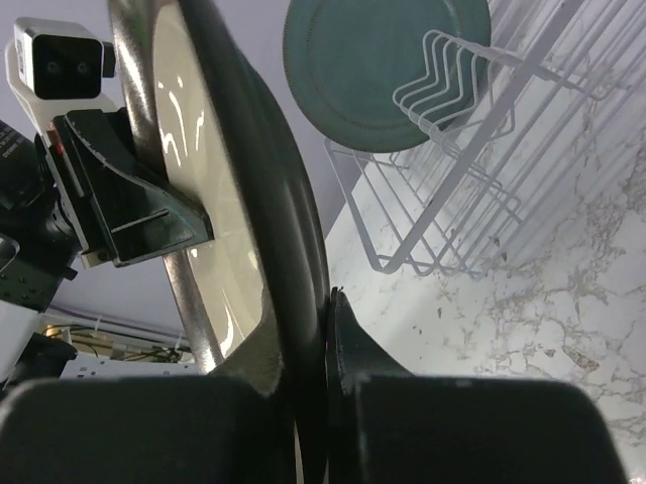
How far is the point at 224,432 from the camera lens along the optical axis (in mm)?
33

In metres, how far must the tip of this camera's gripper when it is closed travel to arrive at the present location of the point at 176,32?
0.13

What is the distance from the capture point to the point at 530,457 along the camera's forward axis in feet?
0.10

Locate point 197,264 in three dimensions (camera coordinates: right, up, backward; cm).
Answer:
(-7.7, -1.4, -24.5)

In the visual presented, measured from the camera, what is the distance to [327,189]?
0.74 m

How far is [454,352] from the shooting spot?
0.36 meters

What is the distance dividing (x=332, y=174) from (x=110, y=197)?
1.693 feet

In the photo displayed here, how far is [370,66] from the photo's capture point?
44.1 centimetres

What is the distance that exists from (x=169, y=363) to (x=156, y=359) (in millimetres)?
28

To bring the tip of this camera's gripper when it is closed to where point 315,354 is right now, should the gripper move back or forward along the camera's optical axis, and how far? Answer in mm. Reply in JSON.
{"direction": "back", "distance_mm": 59}

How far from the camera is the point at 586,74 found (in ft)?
1.05

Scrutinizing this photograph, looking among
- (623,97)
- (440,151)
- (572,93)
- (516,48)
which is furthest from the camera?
(440,151)

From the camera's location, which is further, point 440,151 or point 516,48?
point 440,151

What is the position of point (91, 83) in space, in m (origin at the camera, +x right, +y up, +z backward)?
(-0.157, 0.110, -0.267)

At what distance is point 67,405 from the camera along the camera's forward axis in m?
0.03

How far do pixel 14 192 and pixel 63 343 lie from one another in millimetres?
330

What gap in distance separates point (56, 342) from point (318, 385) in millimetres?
574

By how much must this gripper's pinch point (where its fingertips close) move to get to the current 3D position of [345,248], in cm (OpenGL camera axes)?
(4.3, 1.1, -50.7)

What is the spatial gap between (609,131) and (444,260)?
183 millimetres

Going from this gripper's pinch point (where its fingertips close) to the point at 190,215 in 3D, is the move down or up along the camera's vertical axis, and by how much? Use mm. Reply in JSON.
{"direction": "up", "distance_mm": 36}

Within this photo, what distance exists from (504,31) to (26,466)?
1.730 feet

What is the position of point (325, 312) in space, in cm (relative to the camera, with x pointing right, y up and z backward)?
(0.1, -2.0, -11.5)

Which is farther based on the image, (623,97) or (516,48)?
(516,48)

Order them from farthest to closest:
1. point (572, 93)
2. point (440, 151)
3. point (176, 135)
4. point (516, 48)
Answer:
point (440, 151), point (516, 48), point (572, 93), point (176, 135)

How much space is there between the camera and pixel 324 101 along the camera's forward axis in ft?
1.51

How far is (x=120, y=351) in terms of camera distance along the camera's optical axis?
85.1 centimetres

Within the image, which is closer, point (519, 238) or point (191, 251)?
point (191, 251)
